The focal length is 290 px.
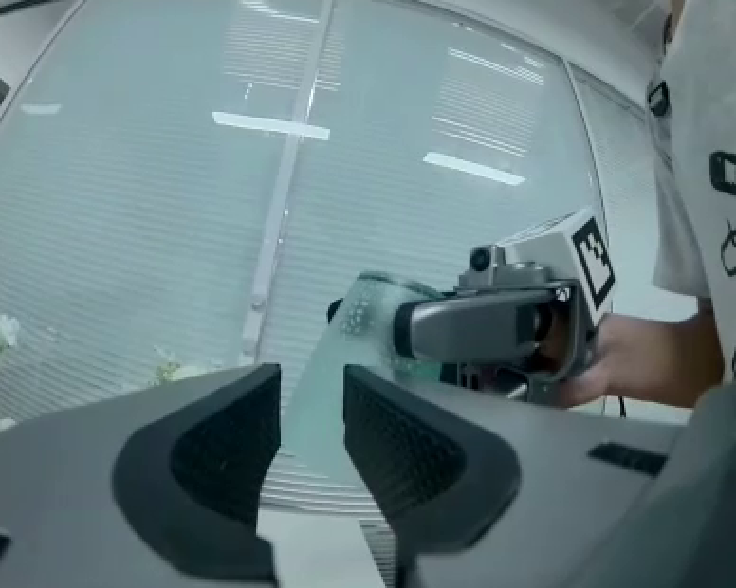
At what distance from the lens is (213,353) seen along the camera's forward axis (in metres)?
0.562

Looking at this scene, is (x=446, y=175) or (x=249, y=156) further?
(x=446, y=175)

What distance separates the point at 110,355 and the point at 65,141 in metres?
0.635

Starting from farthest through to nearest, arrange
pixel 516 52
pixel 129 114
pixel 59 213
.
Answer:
pixel 516 52 → pixel 129 114 → pixel 59 213

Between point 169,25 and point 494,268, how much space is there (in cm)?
117.1

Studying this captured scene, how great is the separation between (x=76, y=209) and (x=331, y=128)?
71.4cm

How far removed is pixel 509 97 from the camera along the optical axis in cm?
82.8

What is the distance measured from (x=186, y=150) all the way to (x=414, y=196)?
0.597 metres

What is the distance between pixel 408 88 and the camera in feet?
2.382

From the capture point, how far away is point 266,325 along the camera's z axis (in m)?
0.597

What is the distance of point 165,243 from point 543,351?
0.689 meters

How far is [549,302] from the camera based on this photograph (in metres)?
0.169

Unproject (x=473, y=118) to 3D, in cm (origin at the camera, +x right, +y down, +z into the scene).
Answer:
(34.9, -52.6, 77.5)

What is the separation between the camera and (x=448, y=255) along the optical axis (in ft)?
2.347

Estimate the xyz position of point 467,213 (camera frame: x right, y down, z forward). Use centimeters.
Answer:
(27.0, -20.7, 73.8)

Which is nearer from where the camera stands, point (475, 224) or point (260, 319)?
point (260, 319)

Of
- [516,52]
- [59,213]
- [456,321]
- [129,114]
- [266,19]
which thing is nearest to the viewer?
[456,321]

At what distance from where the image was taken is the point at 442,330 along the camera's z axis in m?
0.127

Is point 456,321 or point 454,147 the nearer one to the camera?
point 456,321

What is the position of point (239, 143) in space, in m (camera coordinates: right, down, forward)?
(-0.313, -0.370, 0.592)

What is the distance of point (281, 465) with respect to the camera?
23.32 inches

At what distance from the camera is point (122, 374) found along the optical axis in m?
0.503

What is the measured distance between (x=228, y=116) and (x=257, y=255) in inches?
15.33
